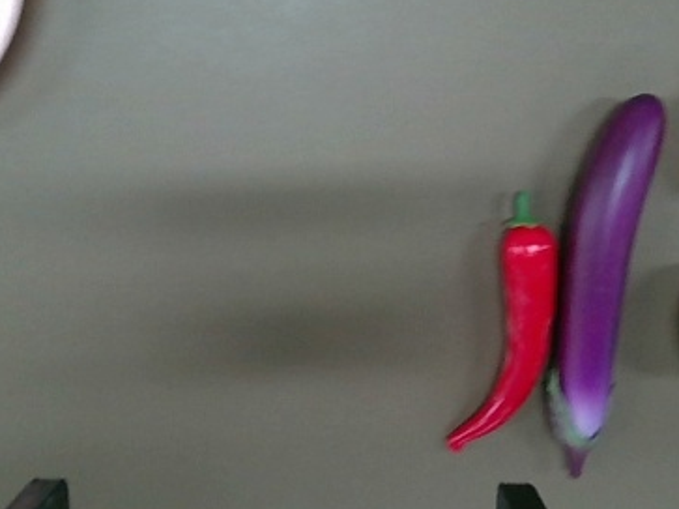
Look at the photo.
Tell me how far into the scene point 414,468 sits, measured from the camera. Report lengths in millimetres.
Approximately 493 mm.
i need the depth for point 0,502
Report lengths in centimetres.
Approximately 46.9 cm.
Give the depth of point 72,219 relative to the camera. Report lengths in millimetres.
Approximately 431 mm.
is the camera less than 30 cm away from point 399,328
No.
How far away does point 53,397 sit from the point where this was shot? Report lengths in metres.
Approximately 0.456 m.
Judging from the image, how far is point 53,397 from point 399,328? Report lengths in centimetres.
Approximately 22.3 cm.
